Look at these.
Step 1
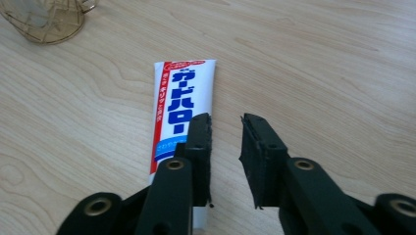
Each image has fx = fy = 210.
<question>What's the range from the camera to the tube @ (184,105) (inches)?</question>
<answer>About 6.4 inches</answer>
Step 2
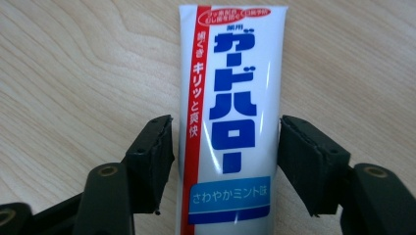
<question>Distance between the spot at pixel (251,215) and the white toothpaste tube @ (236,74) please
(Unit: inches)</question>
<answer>About 2.3 inches</answer>
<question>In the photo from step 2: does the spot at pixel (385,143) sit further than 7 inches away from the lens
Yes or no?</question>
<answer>No</answer>
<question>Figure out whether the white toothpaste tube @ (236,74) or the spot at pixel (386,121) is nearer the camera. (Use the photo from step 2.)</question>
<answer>The white toothpaste tube @ (236,74)</answer>
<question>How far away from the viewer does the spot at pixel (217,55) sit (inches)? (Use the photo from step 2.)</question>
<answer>About 4.0 inches</answer>
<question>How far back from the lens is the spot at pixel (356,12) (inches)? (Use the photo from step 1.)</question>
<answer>About 10.3 inches</answer>
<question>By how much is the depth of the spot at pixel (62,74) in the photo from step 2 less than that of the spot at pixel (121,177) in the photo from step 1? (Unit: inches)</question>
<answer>1.5 inches</answer>
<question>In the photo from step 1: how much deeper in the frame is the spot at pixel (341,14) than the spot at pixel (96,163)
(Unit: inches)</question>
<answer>About 3.5 inches</answer>
